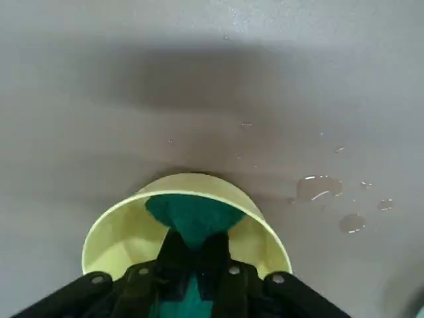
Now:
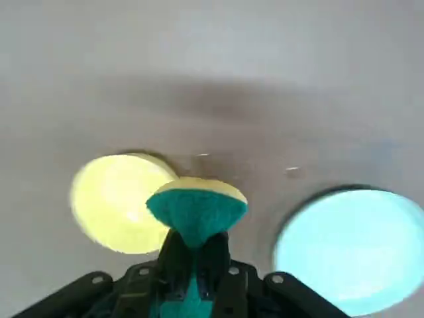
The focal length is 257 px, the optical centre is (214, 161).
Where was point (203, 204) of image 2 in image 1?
moved
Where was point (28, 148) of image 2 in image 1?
[1, 155]
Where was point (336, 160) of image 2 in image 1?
out of view
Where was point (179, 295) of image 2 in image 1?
on the gripper
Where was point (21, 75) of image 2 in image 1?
out of view
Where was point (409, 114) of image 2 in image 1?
out of view
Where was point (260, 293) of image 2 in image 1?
on the gripper
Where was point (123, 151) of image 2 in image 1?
[173, 166]
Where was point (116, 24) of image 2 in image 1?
out of view
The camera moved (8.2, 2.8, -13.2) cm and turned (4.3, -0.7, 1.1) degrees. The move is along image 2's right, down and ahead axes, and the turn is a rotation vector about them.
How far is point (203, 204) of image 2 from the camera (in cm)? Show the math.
Same point in image 1: it moved, so can't triangulate
Depth by eye: about 13.1 cm
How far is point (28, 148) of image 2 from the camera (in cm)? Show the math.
Same point in image 1: (1, 155)
Lens distortion: small
Corrected for the turn = (1, 155) rotated by (-4.3, 0.7, -1.1) degrees = (6, 178)
Parallax in y = 178 - 148 = 30 px
Pixels from centre = 178 - 161 = 17 px
Depth = (focal length * move down - pixels from centre * move ahead) / parallax = (257 * 2.8 - 17 * (-13.2)) / 30 = (719.6 - (-224.4)) / 30 = 944 / 30 = 31.5 cm
